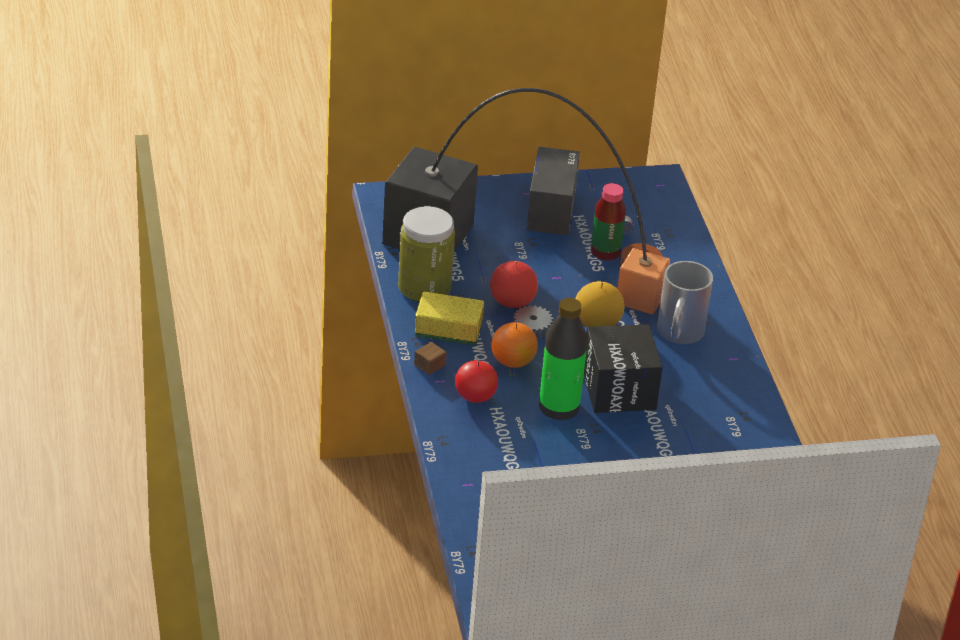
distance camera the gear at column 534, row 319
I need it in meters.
About 3.45 m from the camera.
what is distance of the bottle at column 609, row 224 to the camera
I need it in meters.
Looks like 3.55 m.
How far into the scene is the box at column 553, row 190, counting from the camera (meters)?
3.60 m or so.
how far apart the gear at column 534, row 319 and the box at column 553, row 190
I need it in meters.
They're about 0.25 m apart.
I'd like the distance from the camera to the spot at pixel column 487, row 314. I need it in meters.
Maybe 3.47 m.
